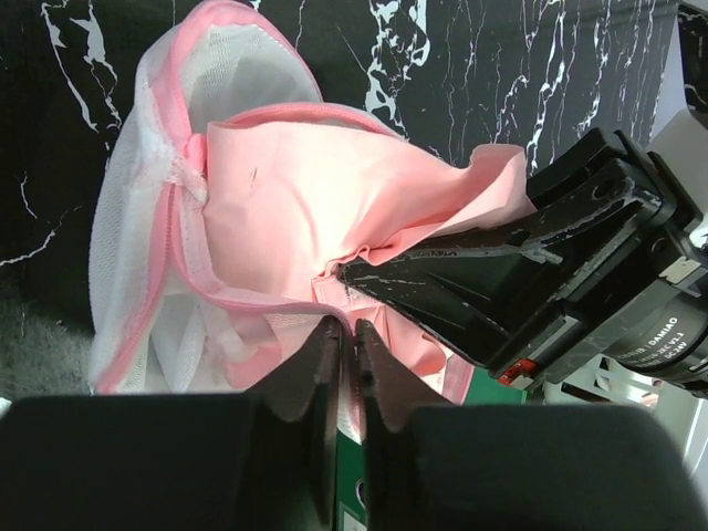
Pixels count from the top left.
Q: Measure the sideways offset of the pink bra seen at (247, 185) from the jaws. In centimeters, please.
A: It's 3.3 centimeters left.
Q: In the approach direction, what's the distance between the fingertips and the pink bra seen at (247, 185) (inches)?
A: Around 1.1 inches forward.
